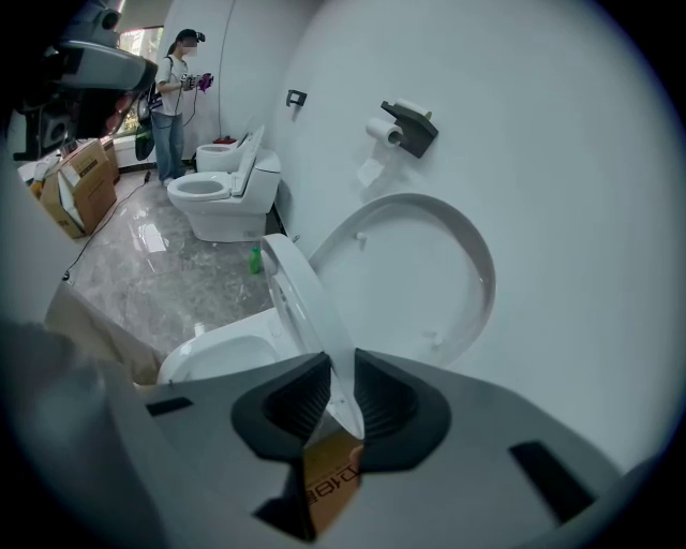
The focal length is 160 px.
[request] Estimate depth: point (254, 183).
[reply] 833 mm.
[request] Checking: how far is the lid @ (422, 272) from my camera right now?
[reply] 273 mm.
[request] Check whether the distance from the camera to point (312, 169) is below 500 mm.
[reply] No.
[request] Hey, which is nearer the camera, point (286, 153) or point (308, 162)?
[reply] Point (308, 162).
[request] depth of point (456, 295)
[reply] 235 mm.
[request] Estimate the distance that separates the lid @ (422, 272) and point (312, 169).
[reply] 912 mm.
[request] Point (427, 141) from point (254, 183), distance?
[reply] 916 mm.
